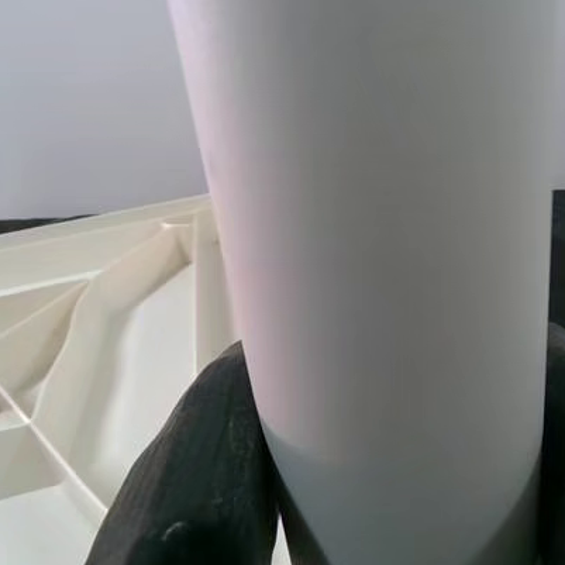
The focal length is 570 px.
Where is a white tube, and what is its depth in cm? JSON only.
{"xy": [369, 102], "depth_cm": 5.2}
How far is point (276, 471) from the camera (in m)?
0.069
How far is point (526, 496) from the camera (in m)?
0.067
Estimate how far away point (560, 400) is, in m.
0.067
